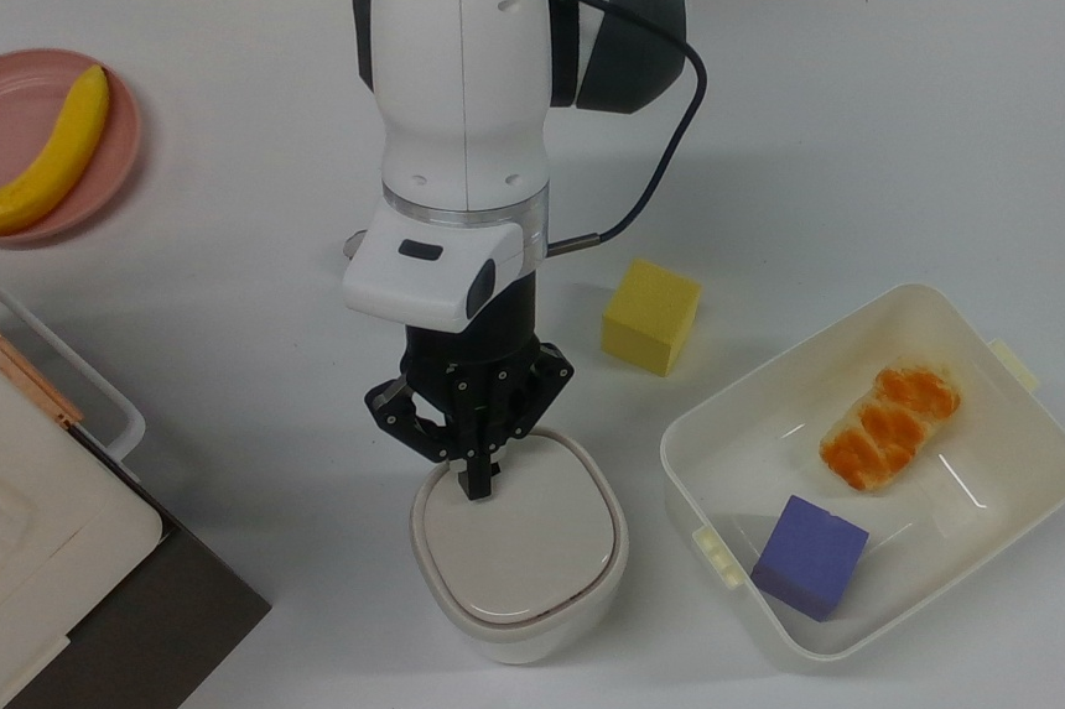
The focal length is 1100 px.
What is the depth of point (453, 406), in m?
0.647
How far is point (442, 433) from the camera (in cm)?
67.9
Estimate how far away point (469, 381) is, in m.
0.650
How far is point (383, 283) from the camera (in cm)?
53.3
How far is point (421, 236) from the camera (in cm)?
56.0
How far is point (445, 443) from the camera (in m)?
0.671
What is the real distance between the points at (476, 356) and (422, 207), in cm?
9.8
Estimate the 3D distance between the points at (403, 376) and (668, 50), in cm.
23.9
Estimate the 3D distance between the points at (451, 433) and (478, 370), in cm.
5.6
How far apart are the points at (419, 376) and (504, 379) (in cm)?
5.1
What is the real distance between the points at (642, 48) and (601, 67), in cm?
2.4
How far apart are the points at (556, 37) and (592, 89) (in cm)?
3.9
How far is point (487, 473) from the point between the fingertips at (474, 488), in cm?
2.4
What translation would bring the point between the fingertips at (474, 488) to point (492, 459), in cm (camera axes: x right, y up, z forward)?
1.3, 2.0, -1.7
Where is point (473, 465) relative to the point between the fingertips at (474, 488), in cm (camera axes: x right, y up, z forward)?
0.3, 1.7, -2.8
